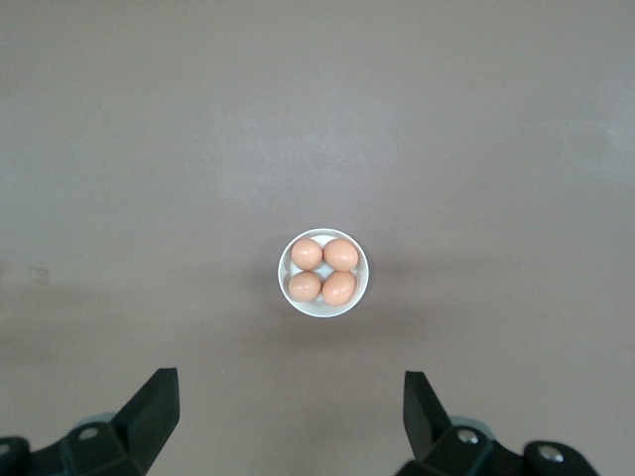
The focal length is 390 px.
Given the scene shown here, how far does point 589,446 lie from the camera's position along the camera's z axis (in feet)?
1.91

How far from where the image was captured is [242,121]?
0.54m

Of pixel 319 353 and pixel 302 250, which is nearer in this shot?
pixel 302 250

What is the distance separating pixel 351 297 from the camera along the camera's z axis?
0.52 m

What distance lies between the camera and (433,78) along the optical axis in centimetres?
53.1

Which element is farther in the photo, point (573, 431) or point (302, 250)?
point (573, 431)

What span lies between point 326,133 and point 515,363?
17.31 inches

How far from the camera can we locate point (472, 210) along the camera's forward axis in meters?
0.55

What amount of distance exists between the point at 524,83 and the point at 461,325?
0.35m

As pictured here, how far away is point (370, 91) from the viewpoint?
20.97 inches

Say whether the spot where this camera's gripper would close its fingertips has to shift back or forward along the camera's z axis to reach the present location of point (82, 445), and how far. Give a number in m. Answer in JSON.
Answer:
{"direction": "back", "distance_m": 0.064}

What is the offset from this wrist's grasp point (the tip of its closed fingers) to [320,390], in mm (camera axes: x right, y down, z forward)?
(12, 167, 411)

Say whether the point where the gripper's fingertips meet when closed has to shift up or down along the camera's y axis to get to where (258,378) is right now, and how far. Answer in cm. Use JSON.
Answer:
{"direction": "down", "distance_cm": 14.8}

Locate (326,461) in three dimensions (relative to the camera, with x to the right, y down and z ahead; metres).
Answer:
(0.011, 0.342, 0.587)

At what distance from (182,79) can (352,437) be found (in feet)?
1.91

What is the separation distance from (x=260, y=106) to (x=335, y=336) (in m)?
0.35

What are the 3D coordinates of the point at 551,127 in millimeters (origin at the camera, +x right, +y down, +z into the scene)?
(326, -159, 537)

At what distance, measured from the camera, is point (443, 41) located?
0.53 meters

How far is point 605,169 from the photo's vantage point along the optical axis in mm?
543

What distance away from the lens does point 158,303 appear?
22.14 inches

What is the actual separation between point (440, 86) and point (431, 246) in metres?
0.22

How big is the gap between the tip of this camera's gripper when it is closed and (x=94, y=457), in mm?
82

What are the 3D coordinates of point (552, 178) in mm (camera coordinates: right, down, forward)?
(332, -88, 544)

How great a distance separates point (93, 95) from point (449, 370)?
2.131 ft

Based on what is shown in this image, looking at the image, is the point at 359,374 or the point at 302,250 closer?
the point at 302,250
